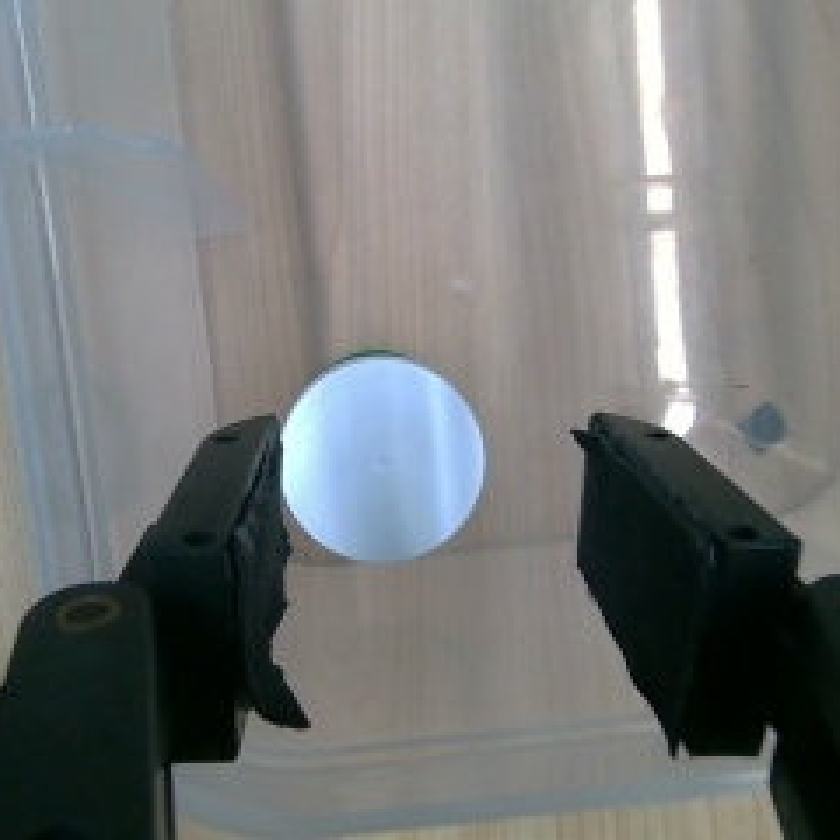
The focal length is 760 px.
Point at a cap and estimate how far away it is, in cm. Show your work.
Pixel: (383, 460)
Edges: (383, 355), (383, 561)
Apparent size = 561 − 355 = 206 px
True size ≈ 4.0 cm
Depth = focal length × true size / apparent size = 760 × 4.0 / 206 = 14.8 cm
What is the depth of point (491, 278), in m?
0.199
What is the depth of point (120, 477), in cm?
20.5
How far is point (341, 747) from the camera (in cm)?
21.7
